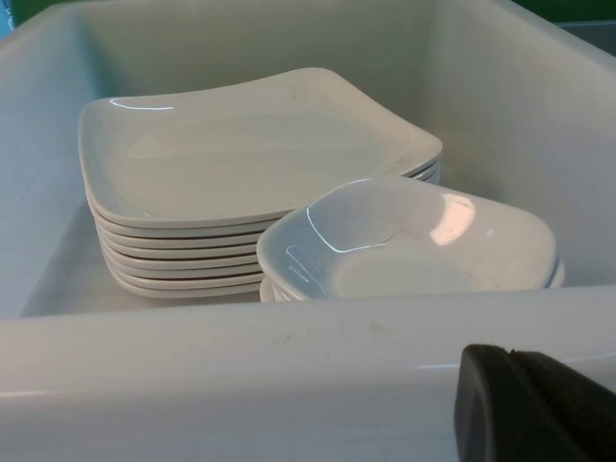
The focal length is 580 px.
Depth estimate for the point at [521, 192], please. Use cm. 38.7 centimeters
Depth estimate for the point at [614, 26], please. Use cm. 58.6 centimeters
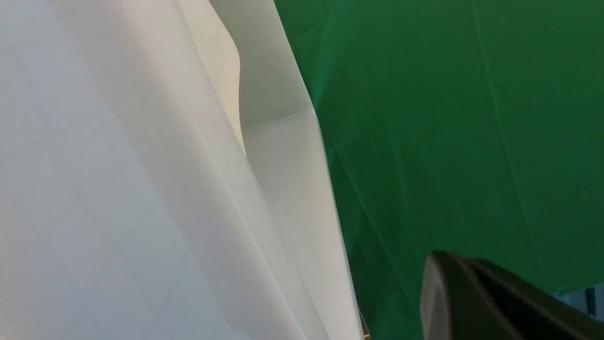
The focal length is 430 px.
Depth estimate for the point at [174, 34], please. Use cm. 10.7 centimeters
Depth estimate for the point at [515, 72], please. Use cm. 61.5 centimeters
